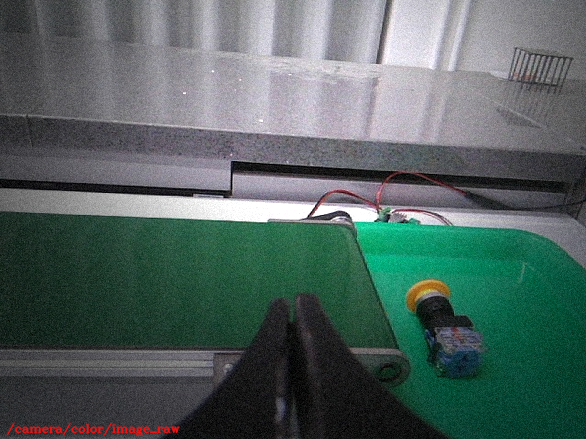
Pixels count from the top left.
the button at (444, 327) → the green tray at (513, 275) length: 16.6 cm
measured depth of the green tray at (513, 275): 46.4 cm
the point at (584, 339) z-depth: 38.4 cm
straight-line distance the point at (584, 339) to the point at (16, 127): 59.8 cm
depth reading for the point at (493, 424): 30.3 cm
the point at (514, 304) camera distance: 42.3 cm
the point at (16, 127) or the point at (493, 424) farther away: the point at (16, 127)
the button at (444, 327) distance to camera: 34.3 cm
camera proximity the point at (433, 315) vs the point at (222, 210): the point at (433, 315)
